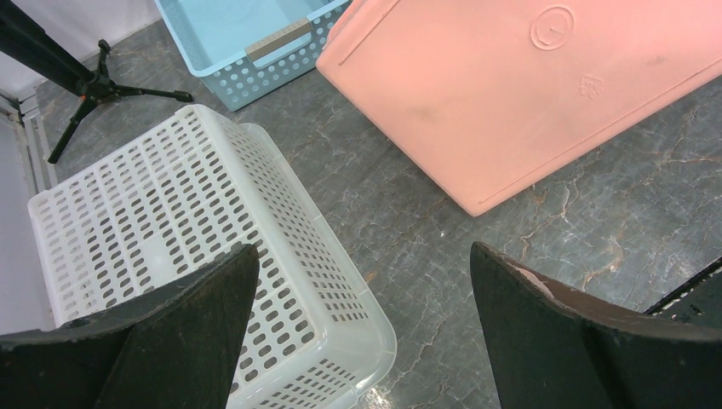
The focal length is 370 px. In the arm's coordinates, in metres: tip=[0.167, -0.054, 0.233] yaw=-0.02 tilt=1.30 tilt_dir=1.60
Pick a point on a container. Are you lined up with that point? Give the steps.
Container: pixel (507, 83)
Going straight down, the gripper lands at: (405, 317)
Offset right in the image ≈ 0.089 m
Offset up in the image ≈ 0.136 m
Image right, in the arm's axes = (cos(yaw), sin(yaw)) = (cos(-0.02), sin(-0.02)) = (1.000, -0.020)
Image up, in the arm's axes = (-sin(yaw), cos(yaw)) = (0.020, 1.000)
Move = offset right × image right + offset up × image up = 0.089 × (1.000, -0.020) + 0.136 × (0.020, 1.000) = (0.092, 0.134) m
Target = tip + move = (0.167, -0.054) + (0.092, 0.134) = (0.259, 0.080) m
Distance to move = √(0.092² + 0.134²) = 0.163 m
Lined up (within 0.02 m)? 0.163 ≥ 0.02, so no
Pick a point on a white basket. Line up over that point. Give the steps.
White basket: pixel (197, 191)
Going straight down, the gripper lands at: (405, 317)
Offset right in the image ≈ -0.171 m
Offset up in the image ≈ 0.100 m
Image right, in the arm's axes = (cos(yaw), sin(yaw)) = (cos(-0.02), sin(-0.02)) = (1.000, -0.020)
Image up, in the arm's axes = (-sin(yaw), cos(yaw)) = (0.020, 1.000)
Move = offset right × image right + offset up × image up = -0.171 × (1.000, -0.020) + 0.100 × (0.020, 1.000) = (-0.169, 0.103) m
Target = tip + move = (0.167, -0.054) + (-0.169, 0.103) = (-0.002, 0.049) m
Distance to move = √((-0.169)² + 0.103²) = 0.198 m
Lined up already (within 0.02 m)? 0.198 ≥ 0.02, so no
